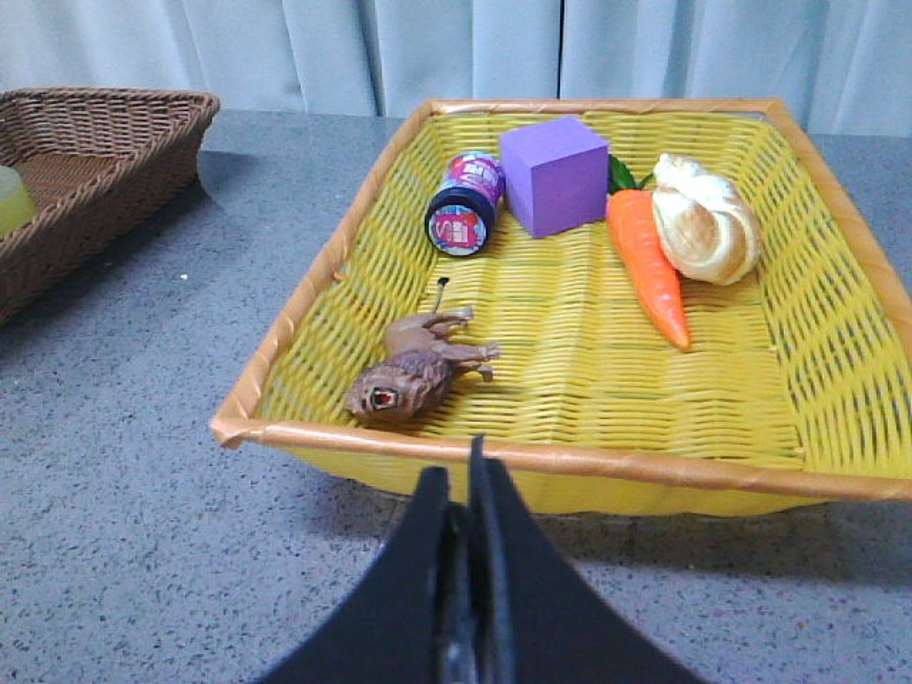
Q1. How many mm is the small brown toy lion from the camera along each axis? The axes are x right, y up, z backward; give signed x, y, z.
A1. [-20, -28, -337]

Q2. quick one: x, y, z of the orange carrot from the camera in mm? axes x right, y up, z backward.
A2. [119, 69, -465]

